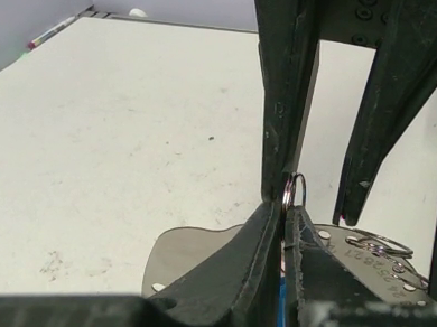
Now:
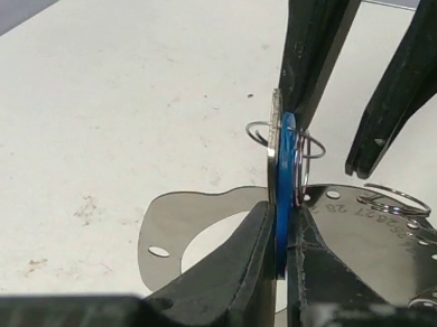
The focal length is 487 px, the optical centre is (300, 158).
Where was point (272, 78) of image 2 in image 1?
[234, 122]
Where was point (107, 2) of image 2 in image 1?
[65, 58]
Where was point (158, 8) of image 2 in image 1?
[116, 60]
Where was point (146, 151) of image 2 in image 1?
[110, 201]
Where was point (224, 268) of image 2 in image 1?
on the gripper
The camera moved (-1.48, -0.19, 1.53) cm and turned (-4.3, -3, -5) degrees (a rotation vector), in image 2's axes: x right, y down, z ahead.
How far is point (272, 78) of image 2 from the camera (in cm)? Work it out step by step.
Same point in image 1: (234, 122)
Lens distortion: small
With the camera's turn undone = (234, 122) rotated by (4.3, 3, 5) degrees = (264, 81)
Disparity in x = 264 - 272 = -8 px, too small to triangulate
Estimated depth: about 62.8 cm
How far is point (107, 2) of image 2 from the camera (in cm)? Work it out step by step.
Same point in image 1: (65, 58)
Lens distortion: small
With the camera's turn undone = (65, 58) rotated by (4.3, 3, 5) degrees = (102, 3)
Disparity in x = 102 - 107 = -5 px, too small to triangulate
Estimated depth: about 79.1 cm
